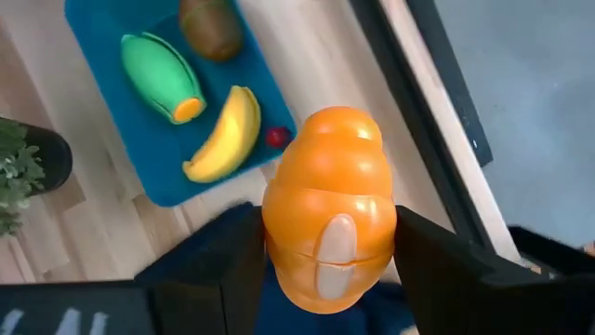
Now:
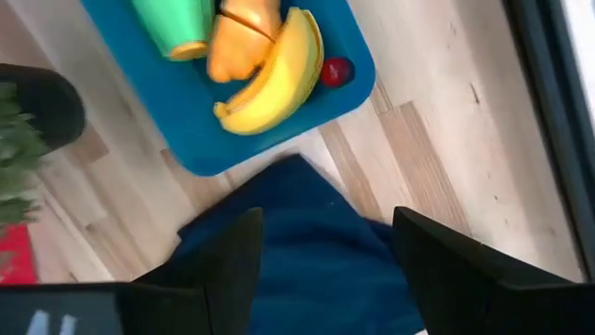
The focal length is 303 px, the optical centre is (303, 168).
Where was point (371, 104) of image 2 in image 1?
hidden
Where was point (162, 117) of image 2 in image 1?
[139, 160]
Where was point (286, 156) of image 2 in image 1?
[239, 204]
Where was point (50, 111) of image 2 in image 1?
[45, 159]
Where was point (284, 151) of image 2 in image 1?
[237, 199]
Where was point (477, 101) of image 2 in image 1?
hidden
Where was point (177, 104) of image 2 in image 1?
[153, 154]
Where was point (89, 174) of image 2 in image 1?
[62, 222]
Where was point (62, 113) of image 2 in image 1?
[54, 162]
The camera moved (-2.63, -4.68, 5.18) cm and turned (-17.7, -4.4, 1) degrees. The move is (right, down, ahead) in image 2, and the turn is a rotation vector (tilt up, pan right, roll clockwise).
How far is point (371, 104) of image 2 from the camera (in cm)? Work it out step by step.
Same point in image 1: hidden, so can't triangulate
Estimated depth ≈ 21.9 cm
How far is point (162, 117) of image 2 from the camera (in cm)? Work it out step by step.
Same point in image 1: (139, 160)
Lens distortion: small
With the camera's turn undone = (139, 160) rotated by (17.7, 4.4, -1) degrees = (159, 67)
Shift in y = 67 − 117 = -50 px
Pixels from centre = 67 − 168 = -101 px
Depth = (focal length × move down − pixels from centre × move ahead) / shift = (303 × (-4.68) − (-101) × 5.18) / (-50) = (-1418.04 − (-523.18)) / (-50) = -894.86 / (-50) = 17.9 cm
